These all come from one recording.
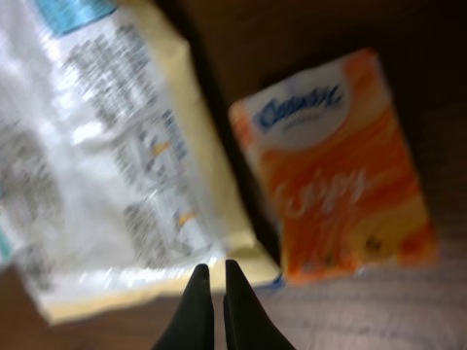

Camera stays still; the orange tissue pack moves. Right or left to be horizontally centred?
Left.
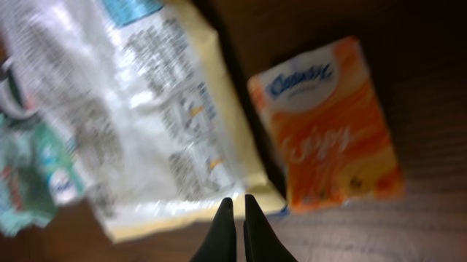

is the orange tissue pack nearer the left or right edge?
Right.
